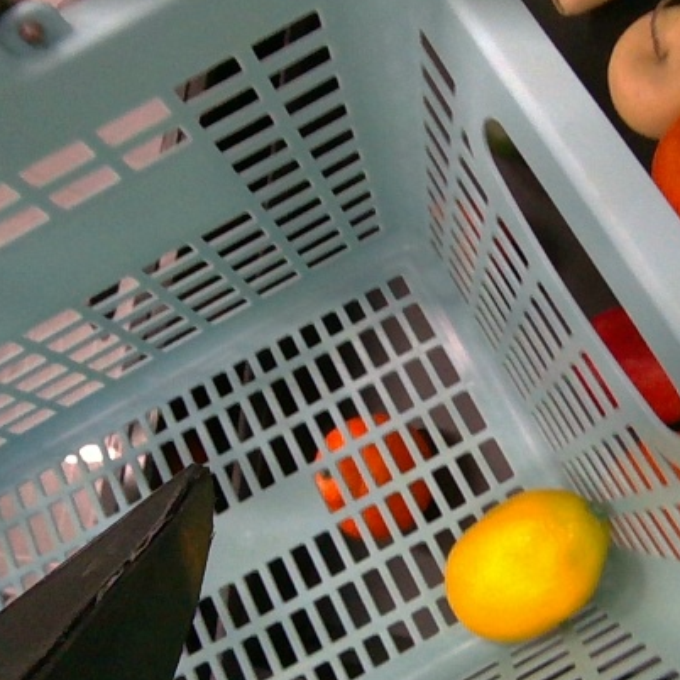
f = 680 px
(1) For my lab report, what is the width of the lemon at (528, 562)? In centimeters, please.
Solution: Around 7.7 centimeters
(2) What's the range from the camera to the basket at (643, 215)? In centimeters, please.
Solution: Around 15.8 centimeters
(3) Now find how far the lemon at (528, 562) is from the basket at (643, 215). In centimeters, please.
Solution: Around 17.4 centimeters
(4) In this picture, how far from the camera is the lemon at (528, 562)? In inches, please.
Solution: Around 11.1 inches
